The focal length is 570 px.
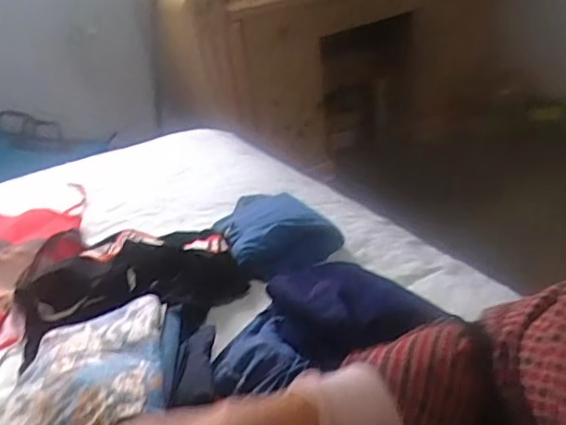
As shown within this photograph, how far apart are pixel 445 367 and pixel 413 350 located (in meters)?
0.022

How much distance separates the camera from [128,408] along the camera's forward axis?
559 mm

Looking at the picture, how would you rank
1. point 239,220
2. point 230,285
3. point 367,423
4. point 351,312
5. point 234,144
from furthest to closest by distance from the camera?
point 234,144 > point 239,220 > point 230,285 > point 351,312 > point 367,423

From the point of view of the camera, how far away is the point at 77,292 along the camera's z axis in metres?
0.909

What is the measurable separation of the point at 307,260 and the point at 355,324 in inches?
13.50

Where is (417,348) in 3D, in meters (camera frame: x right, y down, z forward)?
(0.087, 0.088, 0.370)

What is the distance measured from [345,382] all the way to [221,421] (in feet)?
0.289

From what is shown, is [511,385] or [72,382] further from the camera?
[72,382]

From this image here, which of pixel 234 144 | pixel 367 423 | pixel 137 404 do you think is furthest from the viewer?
pixel 234 144

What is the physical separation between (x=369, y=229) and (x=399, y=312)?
0.459 meters

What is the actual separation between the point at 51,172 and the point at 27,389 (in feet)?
3.753

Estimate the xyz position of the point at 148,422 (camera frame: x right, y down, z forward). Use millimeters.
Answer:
(-70, 110, 297)

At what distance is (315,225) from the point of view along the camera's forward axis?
105.7 cm

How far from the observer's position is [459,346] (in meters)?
0.371

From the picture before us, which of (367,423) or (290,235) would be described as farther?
(290,235)

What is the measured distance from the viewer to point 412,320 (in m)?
0.700

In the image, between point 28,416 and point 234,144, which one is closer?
point 28,416

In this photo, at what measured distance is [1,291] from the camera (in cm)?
98.9

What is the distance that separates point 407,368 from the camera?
0.354 m

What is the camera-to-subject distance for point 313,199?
1.277 metres

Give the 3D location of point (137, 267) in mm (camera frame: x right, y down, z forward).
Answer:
(-240, 91, 939)

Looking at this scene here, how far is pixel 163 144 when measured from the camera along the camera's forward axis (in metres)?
1.814

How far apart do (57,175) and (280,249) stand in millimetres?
943
